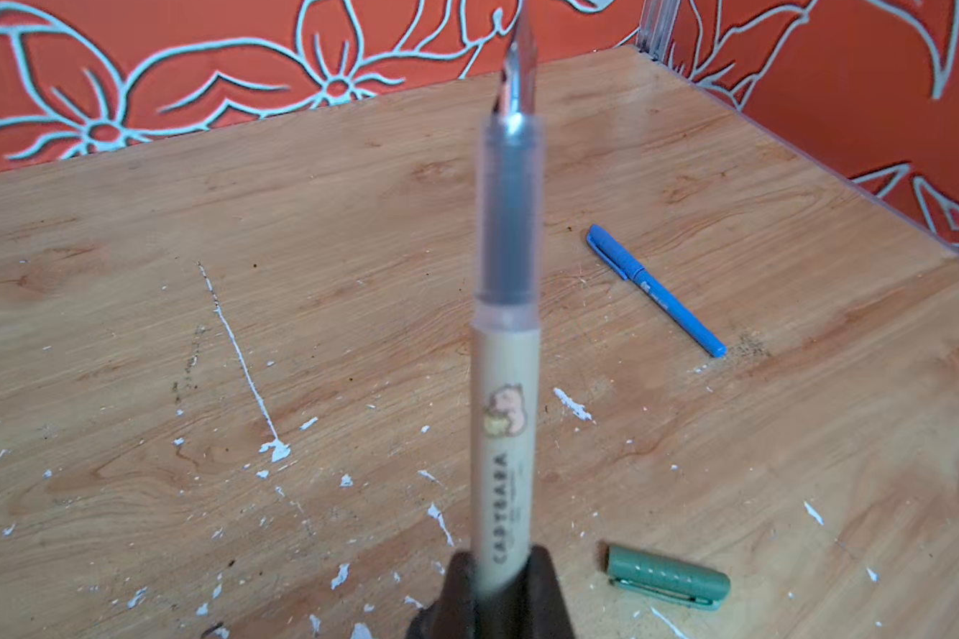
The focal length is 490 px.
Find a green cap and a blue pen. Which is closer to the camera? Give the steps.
Green cap: pixel (678, 581), depth: about 23.0 cm
Blue pen: pixel (616, 255), depth: about 38.0 cm
Comparison: 23.0 < 38.0
Closer: green cap
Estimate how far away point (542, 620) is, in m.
0.07
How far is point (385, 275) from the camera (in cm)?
37.0
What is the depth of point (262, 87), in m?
0.52
